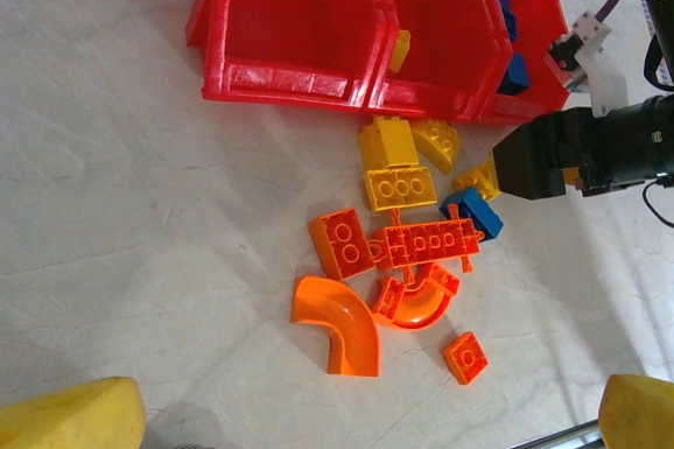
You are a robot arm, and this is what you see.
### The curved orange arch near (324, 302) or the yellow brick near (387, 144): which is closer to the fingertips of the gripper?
curved orange arch

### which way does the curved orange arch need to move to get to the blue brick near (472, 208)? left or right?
right

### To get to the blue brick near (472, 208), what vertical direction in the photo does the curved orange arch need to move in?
up

